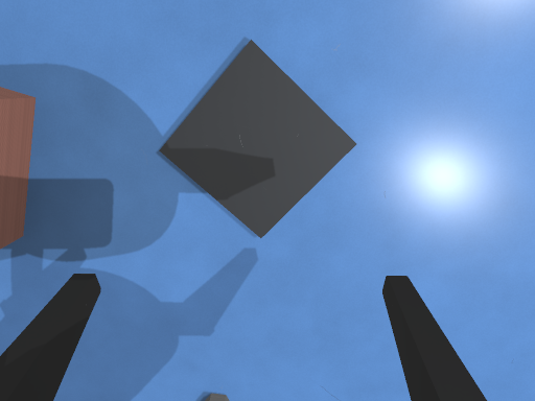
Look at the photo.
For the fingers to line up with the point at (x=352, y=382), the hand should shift 2.3 in right.
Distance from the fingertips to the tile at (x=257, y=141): 3.2 in.
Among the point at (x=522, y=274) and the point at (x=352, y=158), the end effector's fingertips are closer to the point at (x=352, y=158).
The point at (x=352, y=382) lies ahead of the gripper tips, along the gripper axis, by 1.7 in.
